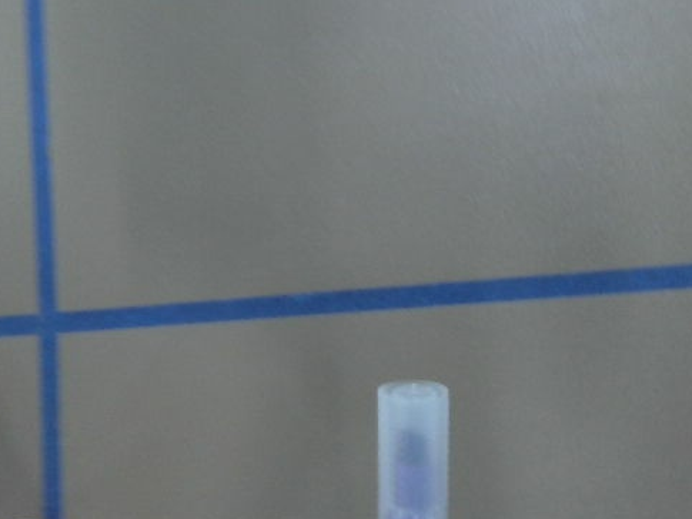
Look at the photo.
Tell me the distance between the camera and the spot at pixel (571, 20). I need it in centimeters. Relative to the camera, the spot at pixel (571, 20) sits at a depth of 28.5 cm.
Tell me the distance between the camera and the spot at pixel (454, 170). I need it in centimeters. Relative to the camera, the spot at pixel (454, 170) sits at a depth of 29.0 cm.
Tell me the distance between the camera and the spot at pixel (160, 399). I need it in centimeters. Relative to the camera, the spot at pixel (160, 399) sits at a depth of 30.7 cm.
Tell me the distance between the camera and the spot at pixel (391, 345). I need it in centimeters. Relative to the camera, the spot at pixel (391, 345) sits at a depth of 29.0 cm.
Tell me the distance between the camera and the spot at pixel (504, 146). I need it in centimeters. Relative to the camera, the spot at pixel (504, 146) sits at a depth of 28.7 cm.
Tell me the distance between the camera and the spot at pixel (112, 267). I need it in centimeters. Relative to the camera, the spot at pixel (112, 267) sits at a depth of 31.6 cm.
